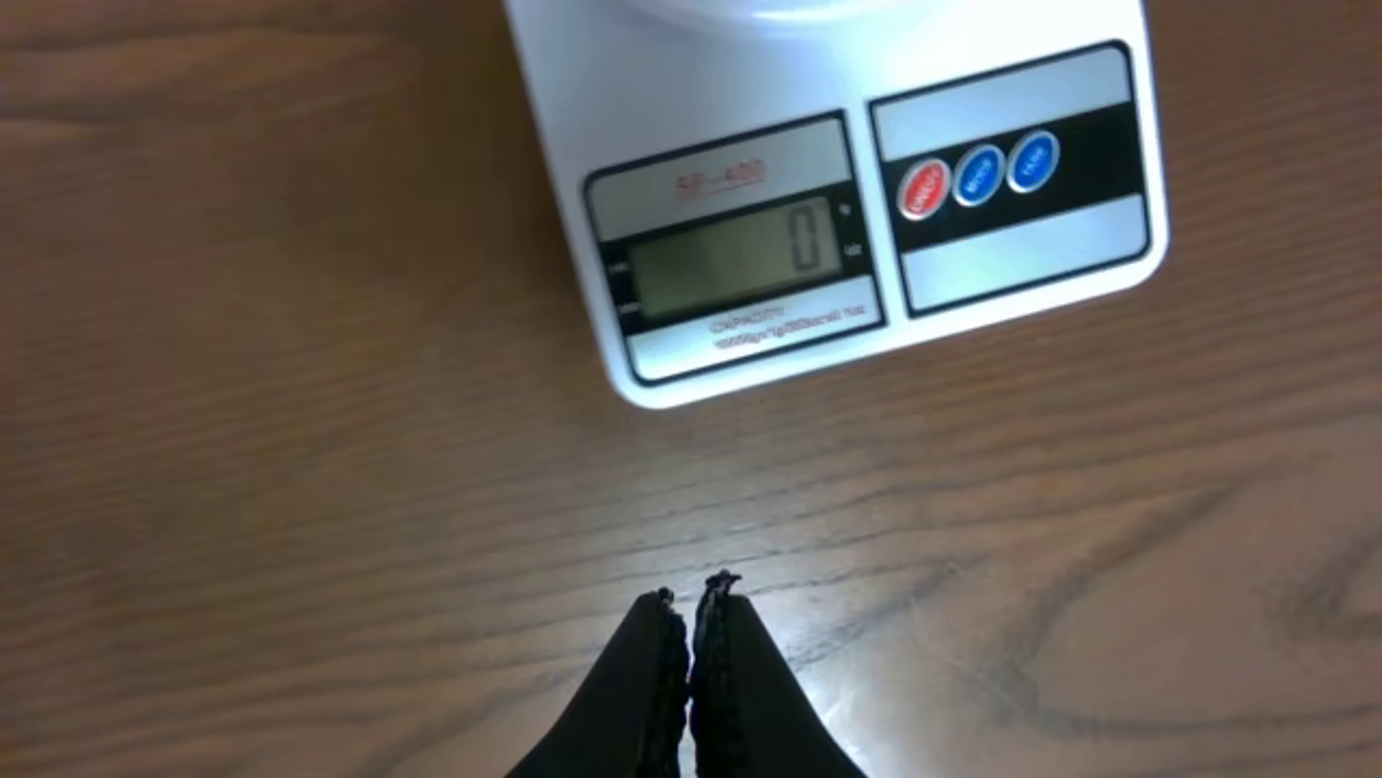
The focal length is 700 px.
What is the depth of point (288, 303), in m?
0.193
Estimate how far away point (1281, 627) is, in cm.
20.6
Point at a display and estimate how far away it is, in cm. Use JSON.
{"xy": [761, 251], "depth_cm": 17.8}
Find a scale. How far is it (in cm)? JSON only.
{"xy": [856, 171], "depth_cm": 17.5}
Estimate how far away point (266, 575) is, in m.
0.198
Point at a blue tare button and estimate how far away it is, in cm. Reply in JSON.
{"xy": [1039, 150], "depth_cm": 17.7}
